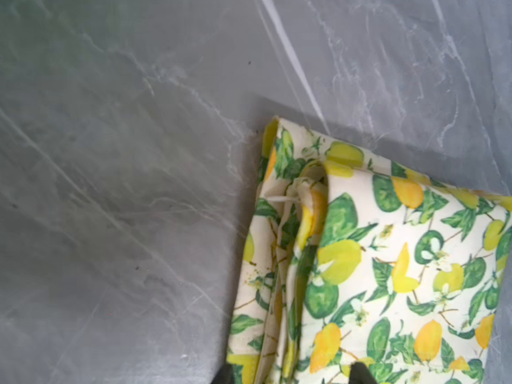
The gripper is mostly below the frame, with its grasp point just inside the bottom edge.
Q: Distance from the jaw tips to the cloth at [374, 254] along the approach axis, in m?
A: about 0.055 metres
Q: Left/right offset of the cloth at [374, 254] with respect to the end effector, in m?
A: right 0.037 metres
